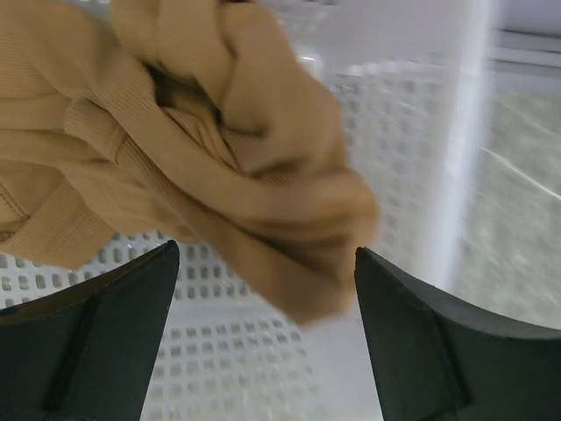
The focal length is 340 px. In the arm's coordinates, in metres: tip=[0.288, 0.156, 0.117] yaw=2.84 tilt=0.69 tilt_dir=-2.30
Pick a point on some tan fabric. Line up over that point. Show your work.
Tan fabric: pixel (173, 118)
Where the gripper would land: (263, 250)
Error right in the picture ≈ -0.034 m
Error up in the picture ≈ 0.056 m
Picture right, in the arm's axes = (cos(yaw), sin(yaw)) = (cos(2.84), sin(2.84)) = (-0.955, 0.297)
Picture up, in the arm's axes = (-sin(yaw), cos(yaw)) = (-0.297, -0.955)
Move = error right × picture right + error up × picture up = -0.034 × (-0.955, 0.297) + 0.056 × (-0.297, -0.955) = (0.016, -0.064) m
Goal = tip + move = (0.288, 0.156) + (0.016, -0.064) = (0.304, 0.092) m
Length of the move = √(0.016² + (-0.064)²) = 0.066 m
Lined up before moving (within 0.02 m)? 0.066 ≥ 0.02, so no
